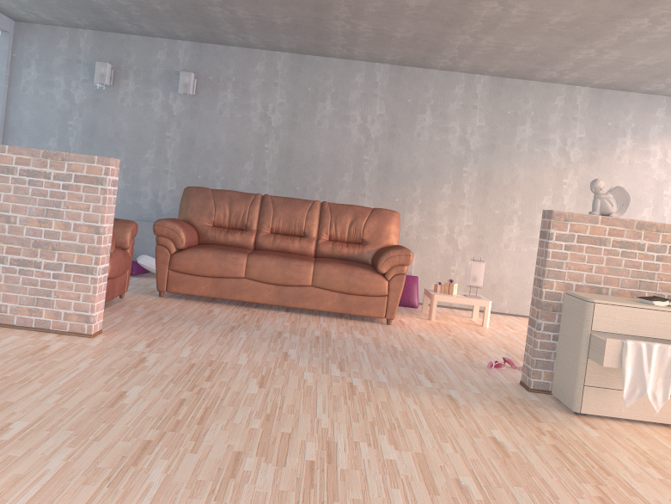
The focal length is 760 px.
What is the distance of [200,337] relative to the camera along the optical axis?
484 cm

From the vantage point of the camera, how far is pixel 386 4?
5.66 meters

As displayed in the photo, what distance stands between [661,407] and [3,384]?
3219 millimetres

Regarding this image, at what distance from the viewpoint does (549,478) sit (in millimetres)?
2967

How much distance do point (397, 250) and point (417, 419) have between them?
2.88 meters

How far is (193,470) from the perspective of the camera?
256 centimetres

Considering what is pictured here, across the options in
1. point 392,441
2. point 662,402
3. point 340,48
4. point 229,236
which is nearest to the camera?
point 392,441

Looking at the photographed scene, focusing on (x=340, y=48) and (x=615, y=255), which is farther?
(x=340, y=48)

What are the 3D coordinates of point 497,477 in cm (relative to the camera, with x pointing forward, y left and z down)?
(290, -60, 84)

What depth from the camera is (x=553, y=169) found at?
8052 mm

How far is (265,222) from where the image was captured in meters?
6.99

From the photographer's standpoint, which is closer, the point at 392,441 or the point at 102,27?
the point at 392,441

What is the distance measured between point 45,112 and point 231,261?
3167 millimetres

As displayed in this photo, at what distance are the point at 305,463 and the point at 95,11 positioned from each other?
5583 mm

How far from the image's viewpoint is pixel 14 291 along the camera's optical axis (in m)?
4.40

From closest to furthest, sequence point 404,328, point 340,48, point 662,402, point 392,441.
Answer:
point 392,441, point 662,402, point 404,328, point 340,48

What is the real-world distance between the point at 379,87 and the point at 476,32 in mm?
1906

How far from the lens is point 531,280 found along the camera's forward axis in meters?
8.13

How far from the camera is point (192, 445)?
2800 mm

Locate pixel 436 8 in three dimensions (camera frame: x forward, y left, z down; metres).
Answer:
(5.61, -0.75, -1.80)

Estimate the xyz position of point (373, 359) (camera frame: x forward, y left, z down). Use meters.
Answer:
(4.83, -0.24, 0.68)

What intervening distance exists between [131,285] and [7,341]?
2.75 metres

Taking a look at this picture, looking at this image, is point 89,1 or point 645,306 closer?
point 645,306
